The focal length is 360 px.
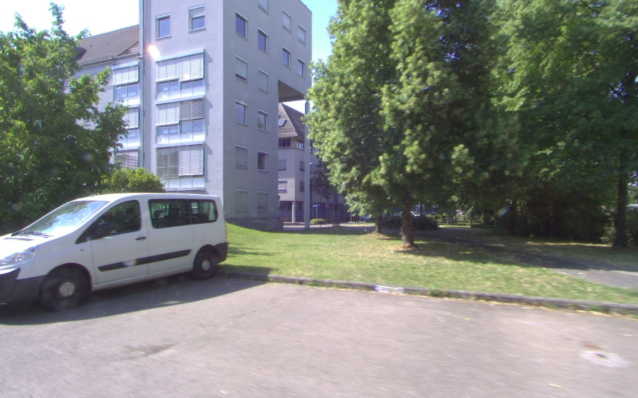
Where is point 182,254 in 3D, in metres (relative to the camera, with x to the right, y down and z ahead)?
(-2.91, 1.15, 7.49)

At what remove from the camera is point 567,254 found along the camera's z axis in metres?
13.0

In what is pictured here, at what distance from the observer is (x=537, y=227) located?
880 inches

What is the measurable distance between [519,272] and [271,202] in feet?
72.9

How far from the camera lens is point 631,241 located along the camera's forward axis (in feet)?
49.1

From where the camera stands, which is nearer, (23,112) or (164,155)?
(23,112)

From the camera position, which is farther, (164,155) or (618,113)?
(164,155)

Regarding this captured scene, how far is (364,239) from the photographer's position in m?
19.1

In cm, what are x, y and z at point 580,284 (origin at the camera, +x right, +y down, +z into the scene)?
(532, 169, 737)

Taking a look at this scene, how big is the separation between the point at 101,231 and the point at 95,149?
8.80 meters

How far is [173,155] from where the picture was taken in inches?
1005

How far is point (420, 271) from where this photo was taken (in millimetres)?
8695

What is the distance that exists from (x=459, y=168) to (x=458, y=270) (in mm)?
2927

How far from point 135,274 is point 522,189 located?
11975mm

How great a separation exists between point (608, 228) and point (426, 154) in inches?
441

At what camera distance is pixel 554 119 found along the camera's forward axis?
1306cm

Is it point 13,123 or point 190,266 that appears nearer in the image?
point 190,266

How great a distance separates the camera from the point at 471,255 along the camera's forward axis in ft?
41.3

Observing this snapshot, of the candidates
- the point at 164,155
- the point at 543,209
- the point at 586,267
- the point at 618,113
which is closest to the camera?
the point at 586,267

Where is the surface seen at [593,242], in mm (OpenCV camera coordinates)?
(12854, 1970, 17028)

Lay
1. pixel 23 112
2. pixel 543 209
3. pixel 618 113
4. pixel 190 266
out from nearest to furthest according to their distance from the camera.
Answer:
pixel 190 266 → pixel 23 112 → pixel 618 113 → pixel 543 209

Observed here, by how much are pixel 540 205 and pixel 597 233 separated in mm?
3386

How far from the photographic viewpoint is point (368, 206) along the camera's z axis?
12.5m
